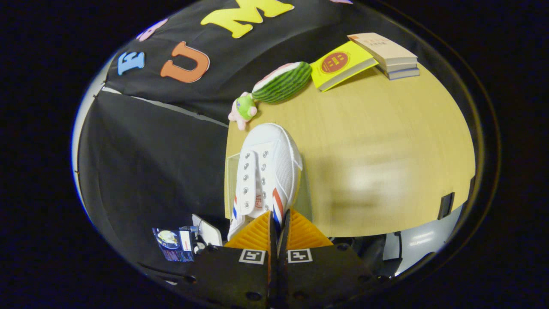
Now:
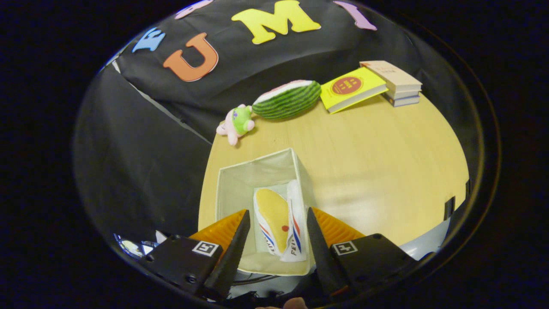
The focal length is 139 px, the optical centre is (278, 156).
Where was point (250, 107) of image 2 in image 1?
[250, 95]
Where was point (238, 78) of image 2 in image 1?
[234, 70]
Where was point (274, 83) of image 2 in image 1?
[270, 67]
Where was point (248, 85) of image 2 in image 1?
[246, 74]
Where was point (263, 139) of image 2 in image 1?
[267, 121]
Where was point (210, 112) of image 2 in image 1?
[221, 102]
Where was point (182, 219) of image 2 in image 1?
[214, 197]
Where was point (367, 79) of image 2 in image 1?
[354, 53]
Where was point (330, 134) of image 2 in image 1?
[322, 113]
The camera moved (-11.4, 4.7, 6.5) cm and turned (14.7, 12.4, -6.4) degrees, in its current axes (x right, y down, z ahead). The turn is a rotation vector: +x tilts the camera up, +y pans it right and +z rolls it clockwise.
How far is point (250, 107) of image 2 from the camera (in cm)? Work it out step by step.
In image 1: (250, 95)
Lens distortion: too large to triangulate
Estimated depth: about 58.8 cm
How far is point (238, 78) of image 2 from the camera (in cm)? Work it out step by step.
In image 1: (234, 70)
Lens distortion: too large to triangulate
Estimated depth: about 58.1 cm
